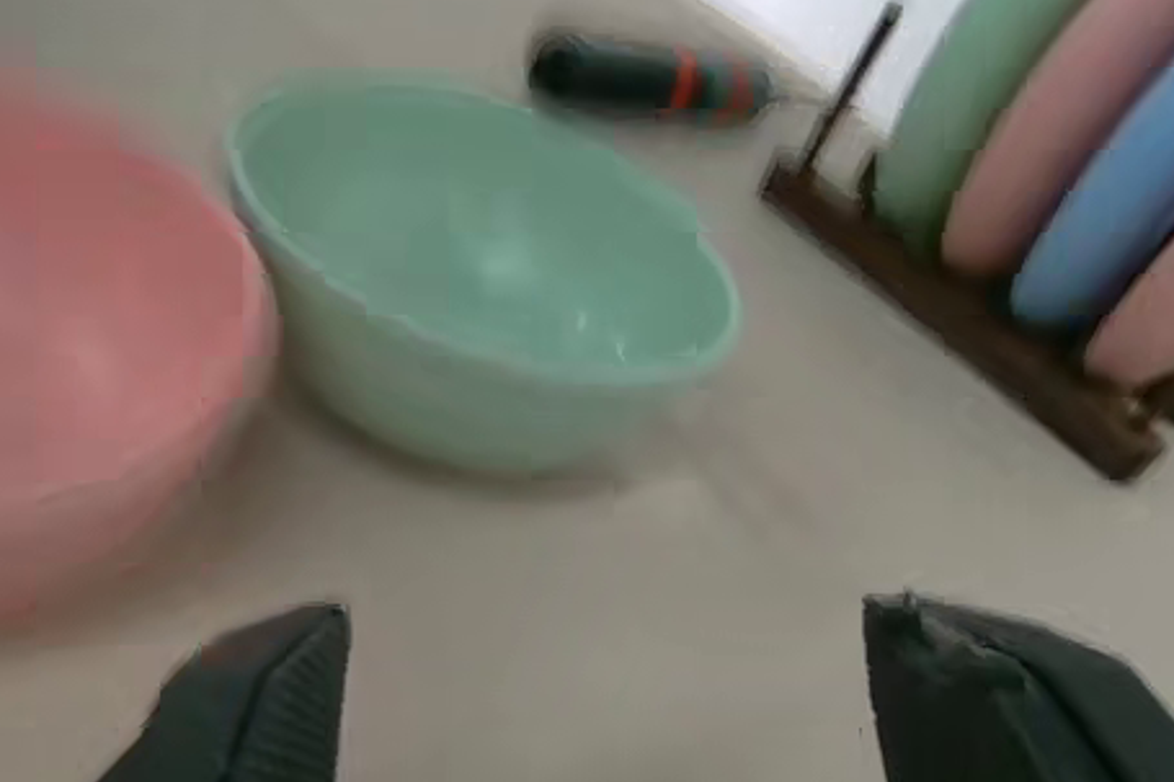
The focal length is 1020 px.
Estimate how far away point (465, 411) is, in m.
0.229
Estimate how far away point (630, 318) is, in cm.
32.4
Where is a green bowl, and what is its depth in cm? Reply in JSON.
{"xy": [499, 295], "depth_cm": 31.7}
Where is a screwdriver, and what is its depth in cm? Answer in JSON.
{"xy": [587, 70], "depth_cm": 44.2}
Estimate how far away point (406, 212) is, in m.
0.302
